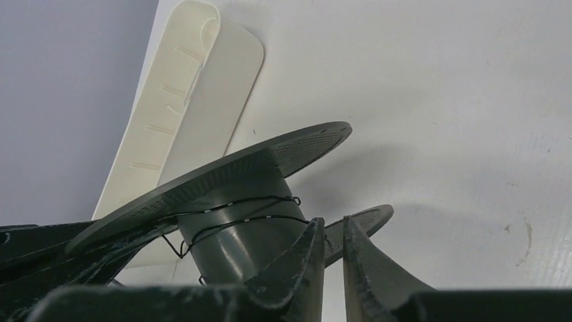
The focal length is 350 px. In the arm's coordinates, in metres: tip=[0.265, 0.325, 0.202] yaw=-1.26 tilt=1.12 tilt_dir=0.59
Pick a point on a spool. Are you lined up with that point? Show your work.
Spool: pixel (230, 204)
Where the gripper would land if it went straight down: (440, 231)
Offset right in the image: about -0.075 m
Offset up in the image: about 0.012 m
Image right, in the arm's axes = (cos(yaw), sin(yaw)) = (cos(-1.26), sin(-1.26)) = (0.306, -0.952)
Image up, in the arm's axes = (-sin(yaw), cos(yaw)) = (0.952, 0.306)
Move = offset right * image right + offset up * image up = -0.075 * (0.306, -0.952) + 0.012 * (0.952, 0.306) = (-0.012, 0.075) m
Goal = tip + move = (0.265, 0.325) + (-0.012, 0.075) = (0.253, 0.400) m
Distance to move = sqrt((-0.012)^2 + 0.075^2) = 0.076 m
Lined up (within 0.02 m)? 0.076 >= 0.02, so no
